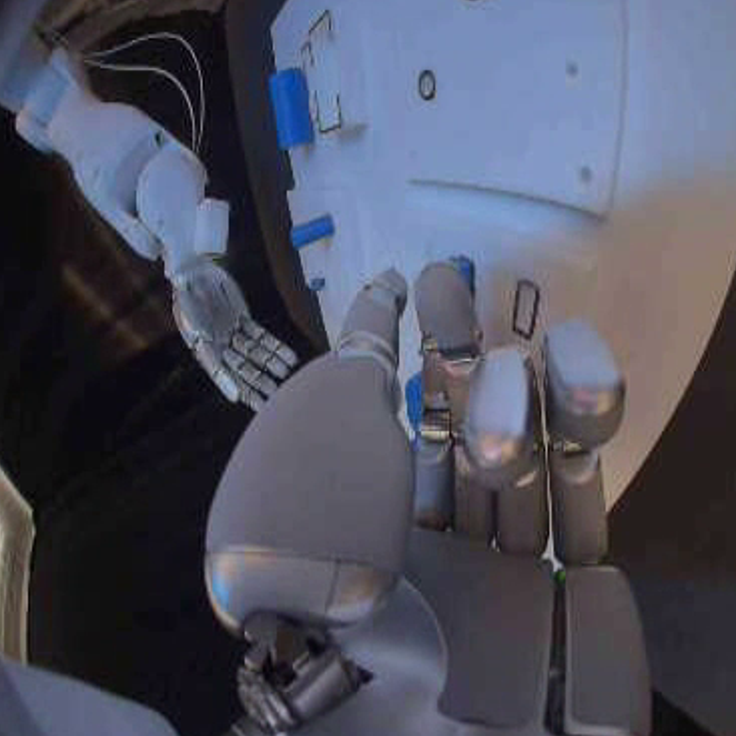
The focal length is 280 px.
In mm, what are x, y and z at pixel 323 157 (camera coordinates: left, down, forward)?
(43, -149, 213)

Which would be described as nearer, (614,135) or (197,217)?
(614,135)

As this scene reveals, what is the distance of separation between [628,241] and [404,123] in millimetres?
121

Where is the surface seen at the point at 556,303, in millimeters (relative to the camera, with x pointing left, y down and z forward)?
(-81, -23, 96)

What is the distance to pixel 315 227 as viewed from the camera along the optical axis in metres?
0.214

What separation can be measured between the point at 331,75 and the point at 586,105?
0.488ft

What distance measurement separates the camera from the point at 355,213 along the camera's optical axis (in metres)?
0.202

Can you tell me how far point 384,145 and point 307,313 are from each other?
359mm

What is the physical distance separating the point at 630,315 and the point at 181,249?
14.23 inches

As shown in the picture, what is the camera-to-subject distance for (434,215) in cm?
13.7

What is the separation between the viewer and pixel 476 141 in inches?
3.76

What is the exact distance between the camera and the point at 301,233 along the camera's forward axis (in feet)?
0.693

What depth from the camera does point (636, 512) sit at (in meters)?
0.089

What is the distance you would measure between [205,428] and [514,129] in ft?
3.894

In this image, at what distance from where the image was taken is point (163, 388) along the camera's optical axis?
3.852ft

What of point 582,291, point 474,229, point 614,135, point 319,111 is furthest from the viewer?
point 319,111

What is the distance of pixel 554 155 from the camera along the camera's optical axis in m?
0.071

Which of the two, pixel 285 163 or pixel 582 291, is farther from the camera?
pixel 285 163

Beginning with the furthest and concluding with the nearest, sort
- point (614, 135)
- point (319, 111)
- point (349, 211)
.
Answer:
1. point (349, 211)
2. point (319, 111)
3. point (614, 135)

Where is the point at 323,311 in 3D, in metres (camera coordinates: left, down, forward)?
(0.065, -0.066, 0.390)

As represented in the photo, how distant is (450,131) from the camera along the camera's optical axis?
104 mm

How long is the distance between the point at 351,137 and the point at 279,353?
20.9cm
